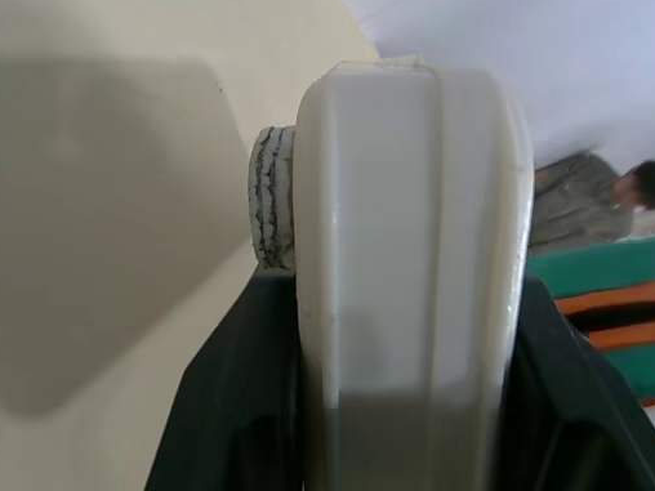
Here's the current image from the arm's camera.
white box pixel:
(414, 273)
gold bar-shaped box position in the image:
not in this picture
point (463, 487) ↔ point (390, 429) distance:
1.3 cm
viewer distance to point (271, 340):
6.5 cm
